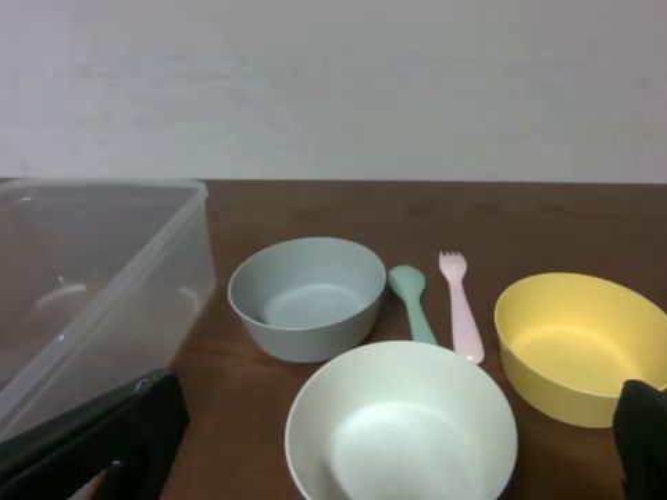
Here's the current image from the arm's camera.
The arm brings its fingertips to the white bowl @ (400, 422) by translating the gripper 0.4 cm right, 14.8 cm down and 14.2 cm forward.
